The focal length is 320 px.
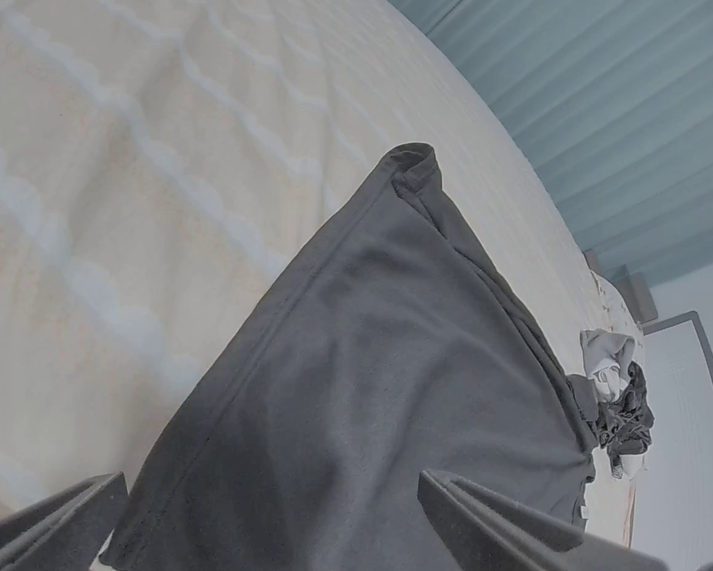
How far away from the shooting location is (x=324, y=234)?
18.6 centimetres

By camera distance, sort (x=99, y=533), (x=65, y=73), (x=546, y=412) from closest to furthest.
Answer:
(x=99, y=533) → (x=65, y=73) → (x=546, y=412)

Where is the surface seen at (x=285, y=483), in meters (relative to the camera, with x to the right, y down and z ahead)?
(-0.026, 0.083, 0.115)

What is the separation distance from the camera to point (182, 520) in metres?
0.085

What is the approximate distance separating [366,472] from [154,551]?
0.103 metres

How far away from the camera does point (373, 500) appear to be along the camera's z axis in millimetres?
141

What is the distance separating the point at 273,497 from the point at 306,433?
32 millimetres

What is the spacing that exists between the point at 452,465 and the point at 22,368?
238 mm

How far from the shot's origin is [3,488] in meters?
0.051

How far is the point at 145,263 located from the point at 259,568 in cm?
13.9

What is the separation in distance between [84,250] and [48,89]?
0.342ft

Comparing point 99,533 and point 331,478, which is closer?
point 99,533

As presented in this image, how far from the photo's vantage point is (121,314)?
9.9 cm

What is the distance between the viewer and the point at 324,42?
0.339 meters

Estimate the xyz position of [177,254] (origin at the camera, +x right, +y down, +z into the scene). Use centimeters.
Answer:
(-7.8, -1.5, 12.6)

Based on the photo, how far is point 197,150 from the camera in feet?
0.514

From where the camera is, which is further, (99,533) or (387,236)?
(387,236)

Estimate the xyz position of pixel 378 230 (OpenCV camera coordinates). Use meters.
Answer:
(0.015, -0.038, 0.224)

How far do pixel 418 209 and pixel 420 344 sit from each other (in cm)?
11.7

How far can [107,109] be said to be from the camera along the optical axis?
0.396ft

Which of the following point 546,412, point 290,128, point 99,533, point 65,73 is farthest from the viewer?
point 546,412

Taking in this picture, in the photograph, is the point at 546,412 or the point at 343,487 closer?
the point at 343,487

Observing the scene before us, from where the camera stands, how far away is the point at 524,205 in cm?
69.3
